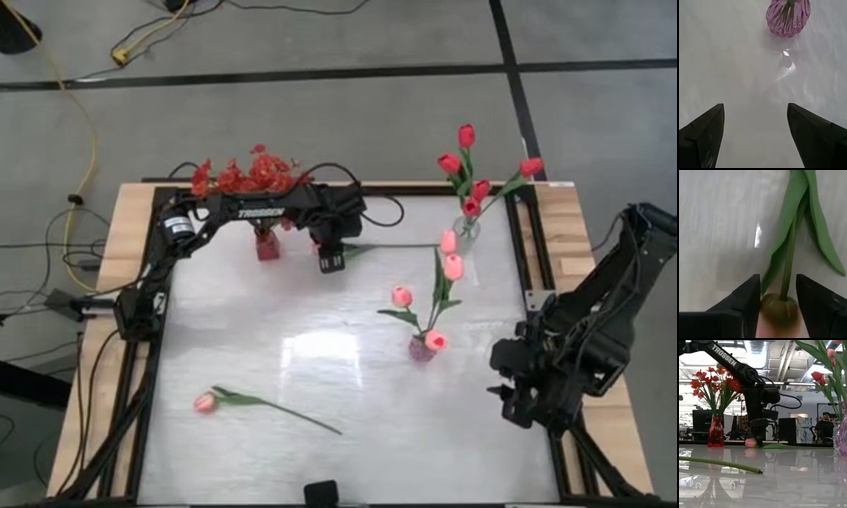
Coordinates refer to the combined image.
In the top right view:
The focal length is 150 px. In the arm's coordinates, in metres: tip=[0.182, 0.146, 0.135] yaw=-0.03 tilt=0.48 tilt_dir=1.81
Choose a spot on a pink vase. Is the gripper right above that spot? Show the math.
Pink vase: at (788, 18)
Where the gripper would land: (760, 105)
Error right in the image ≈ 0.040 m
Error up in the image ≈ 0.120 m
Image right, in the arm's axes = (cos(yaw), sin(yaw)) = (cos(-0.03), sin(-0.03)) = (1.000, -0.030)
Image up, in the arm's axes = (-sin(yaw), cos(yaw)) = (0.030, 1.000)
Move = error right × image right + error up × image up = 0.040 × (1.000, -0.030) + 0.120 × (0.030, 1.000) = (0.044, 0.119) m
New position = tip + move = (0.182, 0.146) + (0.044, 0.119) = (0.226, 0.265) m
Distance to move = √(0.044² + 0.119²) = 0.127 m
Lined up (within 0.02 m)? 0.127 ≥ 0.02, so no
